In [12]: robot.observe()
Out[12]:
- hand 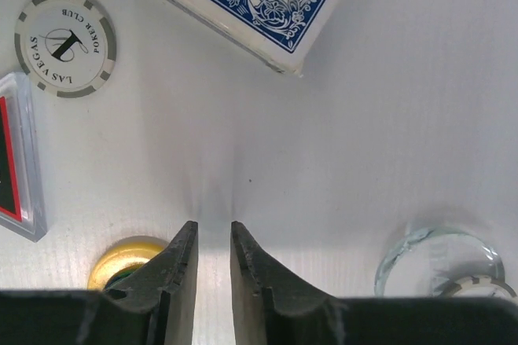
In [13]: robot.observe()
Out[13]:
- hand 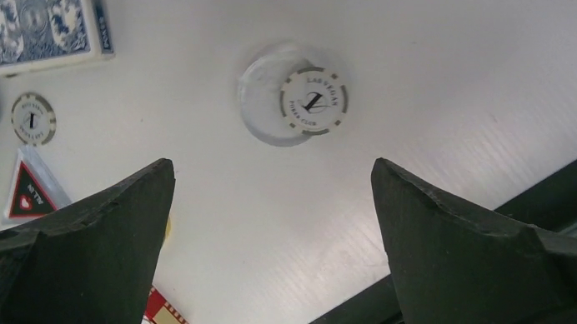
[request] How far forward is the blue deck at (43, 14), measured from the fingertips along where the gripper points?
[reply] It's 126 mm.
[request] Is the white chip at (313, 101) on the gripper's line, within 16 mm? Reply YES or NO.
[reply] NO.
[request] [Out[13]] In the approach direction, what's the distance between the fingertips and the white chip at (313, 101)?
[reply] Roughly 62 mm ahead of the tips.
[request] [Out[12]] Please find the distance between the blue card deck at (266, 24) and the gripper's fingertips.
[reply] 83 mm, roughly.
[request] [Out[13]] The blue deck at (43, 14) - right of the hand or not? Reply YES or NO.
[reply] NO.
